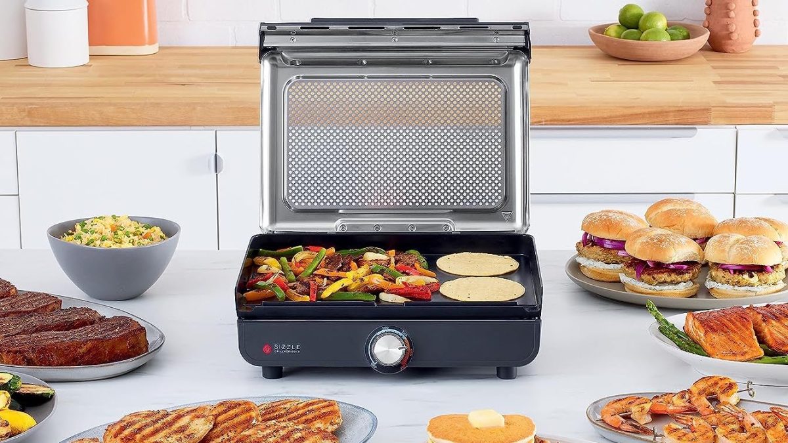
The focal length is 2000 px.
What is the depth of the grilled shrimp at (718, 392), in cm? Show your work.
Edge pixels: (687, 392), (738, 392)
Actual size ≈ 7.3 cm
Apparent size = 738 − 687 = 51 px
Depth = focal length × actual size / apparent size = 2000 × 7.3 / 51 = 286.3 cm
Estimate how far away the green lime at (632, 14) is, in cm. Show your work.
Edge pixels: (618, 14), (643, 14)
Actual size ≈ 6.4 cm
Apparent size = 643 − 618 = 25 px
Depth = focal length × actual size / apparent size = 2000 × 6.4 / 25 = 512.0 cm
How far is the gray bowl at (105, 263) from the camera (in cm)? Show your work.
Edge pixels: (47, 239), (180, 235)
Actual size ≈ 21.7 cm
Apparent size = √((180 − 47)² + (239 − 235)²) = 133 px
Depth = focal length × actual size / apparent size = 2000 × 21.7 / 133 = 326.3 cm
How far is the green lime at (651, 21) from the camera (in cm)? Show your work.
Edge pixels: (638, 24), (667, 21)
Actual size ≈ 7.2 cm
Apparent size = √((667 − 638)² + (24 − 21)²) = 29 px
Depth = focal length × actual size / apparent size = 2000 × 7.2 / 29 = 496.6 cm
